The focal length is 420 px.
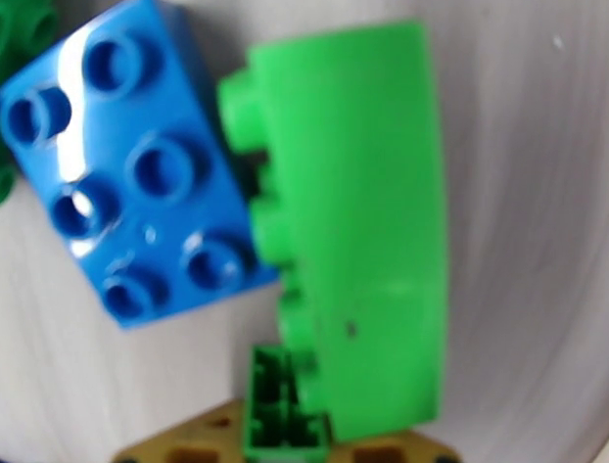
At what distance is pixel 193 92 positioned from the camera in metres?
0.052

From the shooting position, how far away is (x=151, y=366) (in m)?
0.097

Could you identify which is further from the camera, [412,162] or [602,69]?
[602,69]

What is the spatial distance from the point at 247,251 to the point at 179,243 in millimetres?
10

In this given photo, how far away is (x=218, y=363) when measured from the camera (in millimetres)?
97

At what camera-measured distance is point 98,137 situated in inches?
2.07

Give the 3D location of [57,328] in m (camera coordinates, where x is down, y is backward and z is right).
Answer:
(0.026, -0.091, -0.065)

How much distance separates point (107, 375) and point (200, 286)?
0.202ft

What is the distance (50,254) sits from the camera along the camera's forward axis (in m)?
0.081

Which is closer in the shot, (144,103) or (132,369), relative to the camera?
(144,103)

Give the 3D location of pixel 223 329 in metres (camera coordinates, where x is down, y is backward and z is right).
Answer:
(0.023, -0.092, -0.019)

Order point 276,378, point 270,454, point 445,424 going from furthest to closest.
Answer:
point 445,424 > point 276,378 > point 270,454

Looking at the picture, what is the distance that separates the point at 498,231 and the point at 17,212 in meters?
0.110

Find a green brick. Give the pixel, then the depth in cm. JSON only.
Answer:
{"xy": [359, 207], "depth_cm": 4.8}

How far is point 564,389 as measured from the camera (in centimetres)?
11.7

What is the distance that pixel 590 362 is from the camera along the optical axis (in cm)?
11.3

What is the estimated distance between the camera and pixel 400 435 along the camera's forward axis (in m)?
0.071

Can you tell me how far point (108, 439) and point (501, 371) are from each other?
5.05 inches
